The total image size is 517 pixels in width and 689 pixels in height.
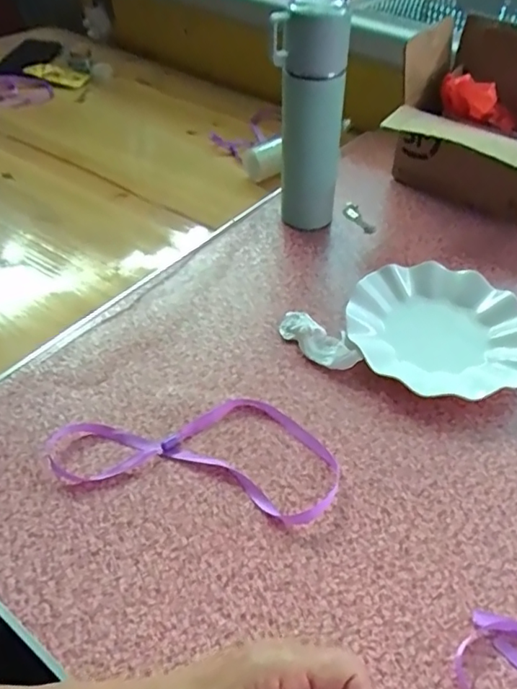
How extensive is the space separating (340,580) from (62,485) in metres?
0.23

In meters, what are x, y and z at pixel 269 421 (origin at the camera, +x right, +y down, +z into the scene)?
(0.010, 0.068, 0.476)

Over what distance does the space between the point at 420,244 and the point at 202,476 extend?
393 millimetres

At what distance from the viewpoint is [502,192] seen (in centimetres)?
65.8

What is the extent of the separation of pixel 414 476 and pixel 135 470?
228mm

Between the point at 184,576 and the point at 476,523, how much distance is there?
0.22 m

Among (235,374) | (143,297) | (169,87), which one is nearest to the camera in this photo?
(235,374)

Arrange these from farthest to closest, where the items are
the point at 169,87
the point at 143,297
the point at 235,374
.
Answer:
the point at 169,87 > the point at 143,297 > the point at 235,374

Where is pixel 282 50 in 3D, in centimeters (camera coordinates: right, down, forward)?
(2.4, -28.8, 52.6)

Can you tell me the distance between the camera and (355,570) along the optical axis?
38.4 centimetres

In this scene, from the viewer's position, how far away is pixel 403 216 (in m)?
0.69

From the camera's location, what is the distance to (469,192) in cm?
69.5

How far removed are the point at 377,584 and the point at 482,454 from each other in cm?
14.9

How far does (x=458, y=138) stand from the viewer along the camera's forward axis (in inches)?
23.95

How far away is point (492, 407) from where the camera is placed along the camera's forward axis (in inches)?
18.81

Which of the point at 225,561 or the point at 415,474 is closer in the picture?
the point at 225,561

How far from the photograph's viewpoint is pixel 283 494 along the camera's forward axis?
427 mm

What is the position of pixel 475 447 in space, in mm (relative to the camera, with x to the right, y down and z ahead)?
(188, 89, 450)

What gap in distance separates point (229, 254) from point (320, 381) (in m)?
0.22

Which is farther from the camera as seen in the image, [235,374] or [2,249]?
[2,249]

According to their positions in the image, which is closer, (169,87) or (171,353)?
(171,353)

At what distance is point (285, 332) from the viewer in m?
0.54

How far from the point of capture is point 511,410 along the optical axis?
1.562 feet
